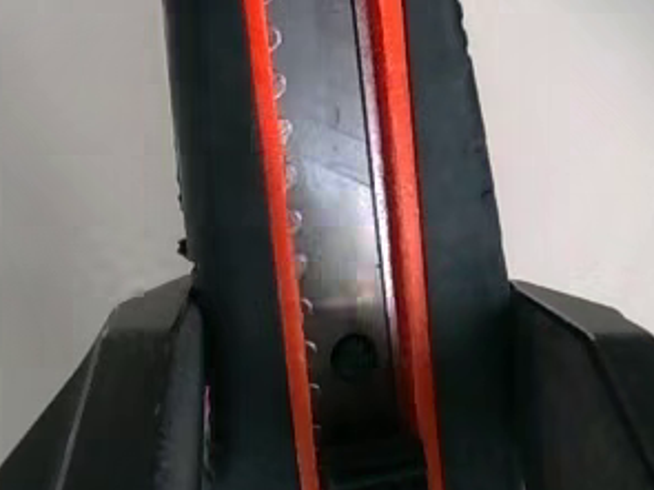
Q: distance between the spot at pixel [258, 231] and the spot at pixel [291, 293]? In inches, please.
0.3 in
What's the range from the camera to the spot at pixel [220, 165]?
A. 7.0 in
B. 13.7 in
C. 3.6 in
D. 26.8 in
C
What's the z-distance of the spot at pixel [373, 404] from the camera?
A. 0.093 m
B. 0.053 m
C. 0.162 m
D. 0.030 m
A
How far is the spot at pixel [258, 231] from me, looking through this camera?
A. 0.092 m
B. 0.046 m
A
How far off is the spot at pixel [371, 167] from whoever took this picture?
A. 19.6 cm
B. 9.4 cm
B
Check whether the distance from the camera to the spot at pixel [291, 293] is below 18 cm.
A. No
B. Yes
B
